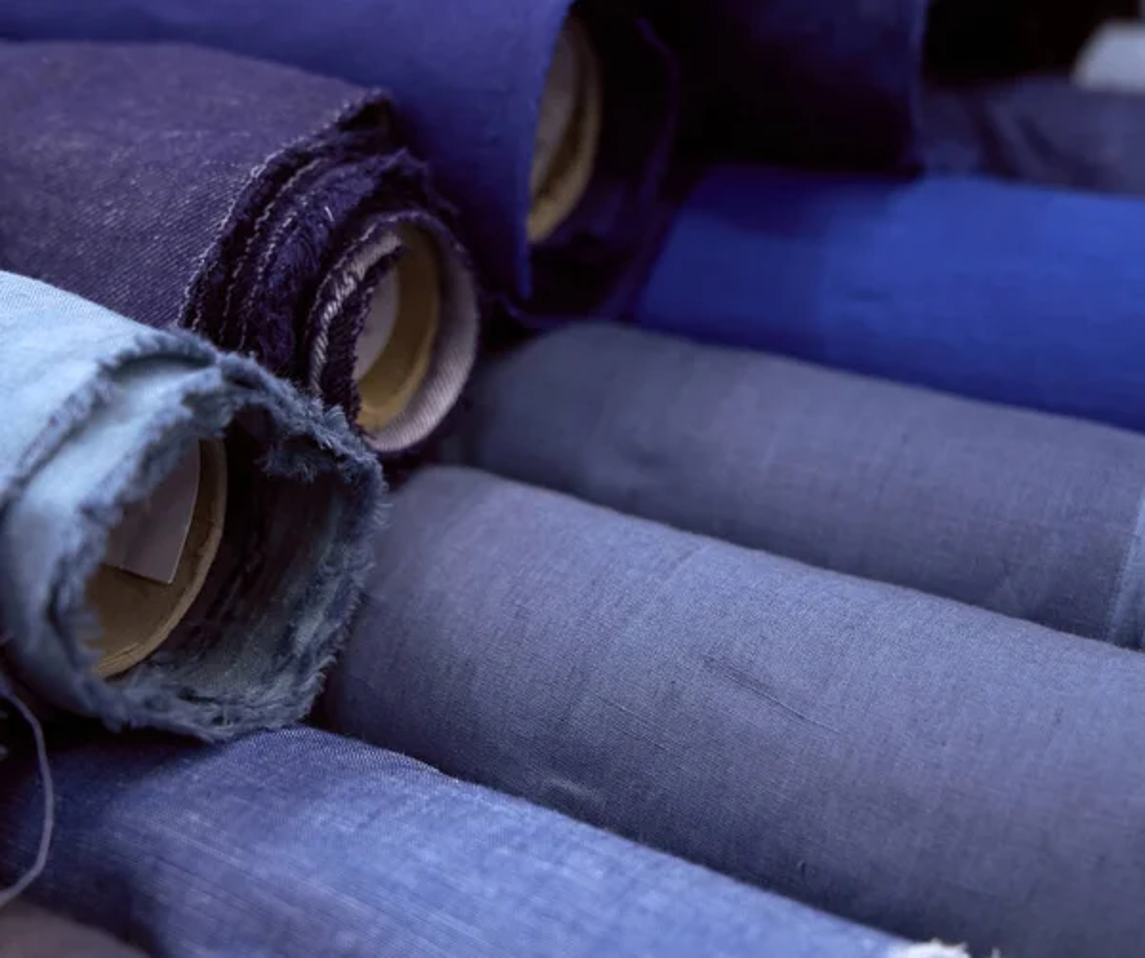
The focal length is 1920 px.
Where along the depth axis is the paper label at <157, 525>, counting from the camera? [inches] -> Around 14.2 in
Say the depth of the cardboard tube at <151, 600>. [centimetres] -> Around 37.1 cm
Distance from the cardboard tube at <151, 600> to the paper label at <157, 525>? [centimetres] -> Around 1.9 cm
